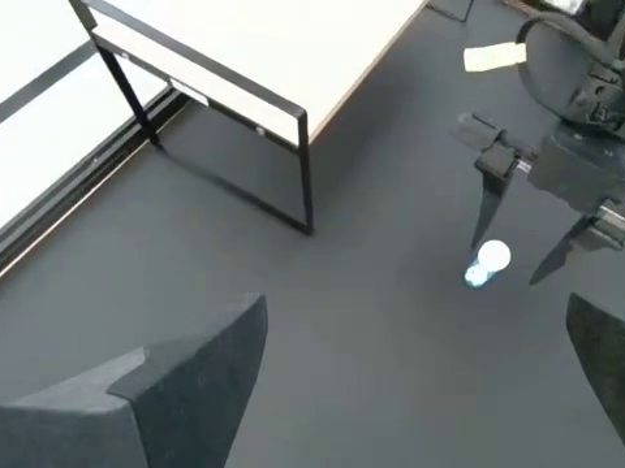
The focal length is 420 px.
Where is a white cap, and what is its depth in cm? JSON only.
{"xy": [495, 254], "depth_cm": 37.7}
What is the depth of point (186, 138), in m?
0.47
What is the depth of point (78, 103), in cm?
149.3
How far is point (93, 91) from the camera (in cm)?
151.7
